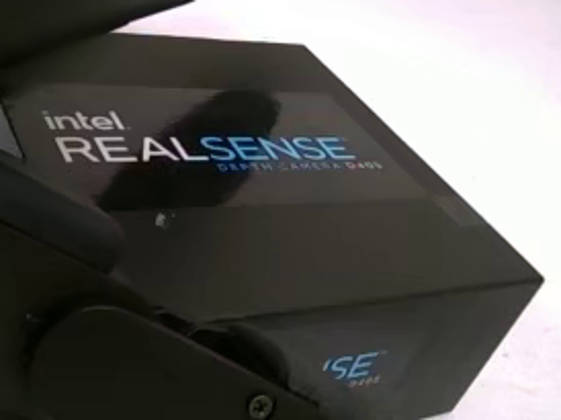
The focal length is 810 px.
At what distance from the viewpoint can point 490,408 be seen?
218mm

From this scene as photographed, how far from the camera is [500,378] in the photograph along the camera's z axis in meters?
0.226

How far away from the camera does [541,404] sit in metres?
0.226

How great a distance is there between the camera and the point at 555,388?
23.2 centimetres
